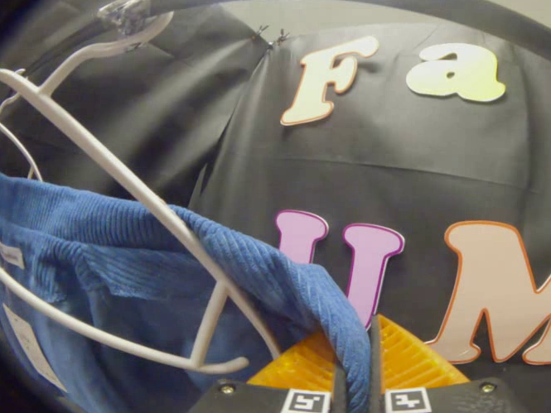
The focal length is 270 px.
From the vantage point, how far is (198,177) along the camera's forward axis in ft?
2.59

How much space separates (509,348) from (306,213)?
51.3 cm

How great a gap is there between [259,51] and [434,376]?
1144 mm

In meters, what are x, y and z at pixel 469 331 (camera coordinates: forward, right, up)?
(0.295, 0.295, -0.241)

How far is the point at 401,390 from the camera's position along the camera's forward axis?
0.05 m

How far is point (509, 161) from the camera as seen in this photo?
0.32m

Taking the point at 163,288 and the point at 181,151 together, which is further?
the point at 181,151

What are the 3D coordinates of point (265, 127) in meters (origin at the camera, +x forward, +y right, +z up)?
(0.737, -0.040, 0.258)

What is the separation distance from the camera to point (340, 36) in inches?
27.99

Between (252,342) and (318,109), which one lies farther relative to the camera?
(318,109)

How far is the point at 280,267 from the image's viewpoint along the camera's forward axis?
0.369 feet

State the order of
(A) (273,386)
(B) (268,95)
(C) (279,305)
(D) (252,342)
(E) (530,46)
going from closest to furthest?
(A) (273,386), (C) (279,305), (D) (252,342), (E) (530,46), (B) (268,95)

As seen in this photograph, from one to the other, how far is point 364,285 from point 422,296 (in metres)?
0.11

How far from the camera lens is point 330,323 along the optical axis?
9.9 cm

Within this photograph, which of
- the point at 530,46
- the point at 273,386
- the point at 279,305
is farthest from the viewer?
the point at 530,46

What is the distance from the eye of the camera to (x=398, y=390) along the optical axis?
0.180ft

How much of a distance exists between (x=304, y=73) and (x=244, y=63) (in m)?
0.29

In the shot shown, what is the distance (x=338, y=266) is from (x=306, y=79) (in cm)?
59.1

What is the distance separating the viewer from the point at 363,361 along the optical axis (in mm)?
83

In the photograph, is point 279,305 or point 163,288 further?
point 163,288

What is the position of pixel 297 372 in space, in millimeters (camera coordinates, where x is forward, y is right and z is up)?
(83, 2, -72)

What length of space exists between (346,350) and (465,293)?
36.0cm

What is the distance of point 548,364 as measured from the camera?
17.8cm
